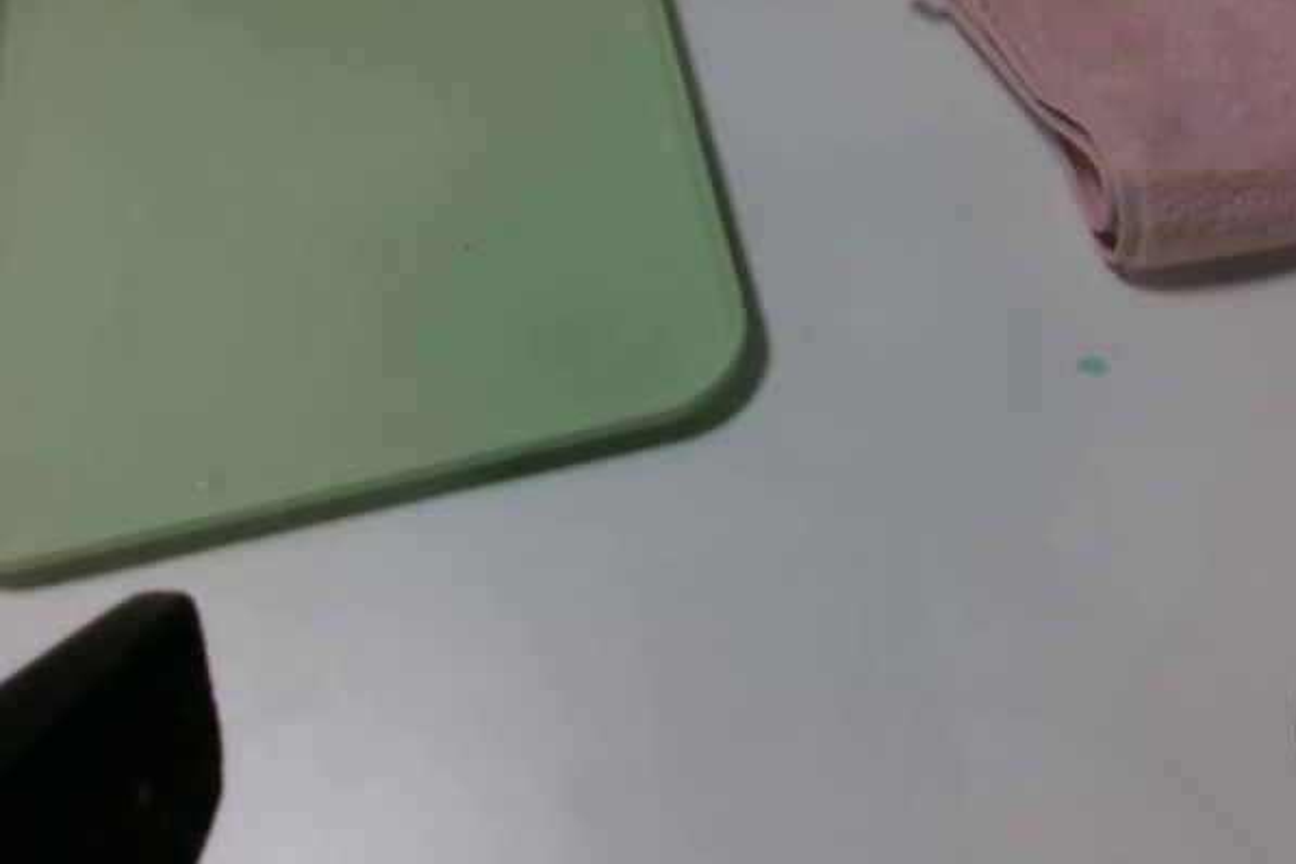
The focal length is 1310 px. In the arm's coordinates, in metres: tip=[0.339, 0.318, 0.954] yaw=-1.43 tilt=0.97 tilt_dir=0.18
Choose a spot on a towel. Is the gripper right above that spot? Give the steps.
Towel: at (1184, 16)
Going straight down, the gripper lands: below the image
Gap right in the image ≈ 0.148 m
Gap up in the image ≈ 0.291 m
Image right, in the arm's axes = (cos(yaw), sin(yaw)) = (cos(-1.43), sin(-1.43)) = (0.140, -0.990)
Image up, in the arm's axes = (-sin(yaw), cos(yaw)) = (0.990, 0.140)
Move = gap right × image right + gap up × image up = 0.148 × (0.140, -0.990) + 0.291 × (0.990, 0.140) = (0.309, -0.106) m
Target = tip + move = (0.339, 0.318) + (0.309, -0.106) = (0.648, 0.212) m
Length of the move = √(0.309² + (-0.106)²) = 0.327 m
Lined up (within 0.02 m)? 0.327 ≥ 0.02, so no
